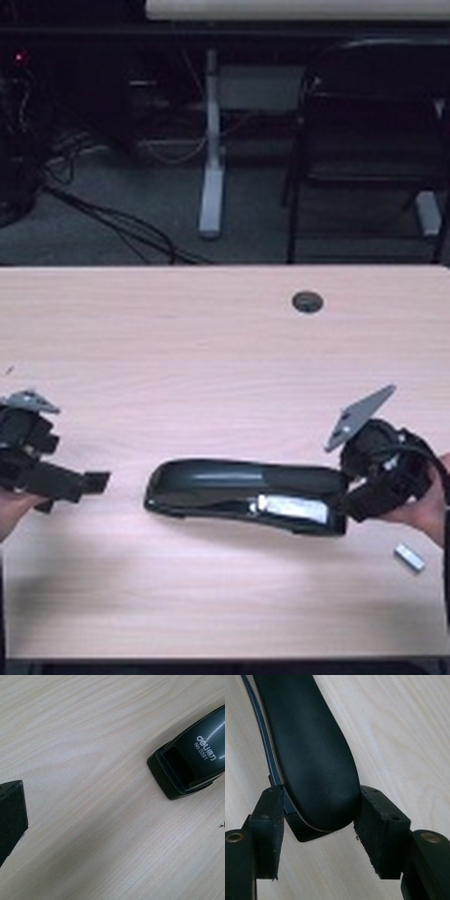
- Check: the long glossy black plastic stapler @ [310, 745] nearer than 6.8 centimetres to camera?
- no
- distance camera the point at [243, 835]
In cm, please.
- By my estimate, the point at [243, 835] is 6.6 centimetres from the camera.
- What is the direct line distance between the long glossy black plastic stapler @ [310, 745] and the point at [403, 815]? In cm, please.
- From the long glossy black plastic stapler @ [310, 745] to the point at [403, 815] it is 5.0 centimetres.
- Less than 10 centimetres between the lens and the point at [403, 815]?
- yes
- I'm wondering how far the point at [395, 698] is from the point at [243, 835]. In cm, please.
- The distance from the point at [243, 835] to the point at [395, 698] is 20.1 centimetres.
- Which has the lower depth value, the point at [360, 891] or the point at [395, 698]?
- For the point at [360, 891] versus the point at [395, 698], closer to the camera is the point at [360, 891].
- Quick one: the point at [276, 732] or the point at [366, 752], which is farther out from the camera?
- Comparing the point at [276, 732] and the point at [366, 752], the more distant object is the point at [366, 752].
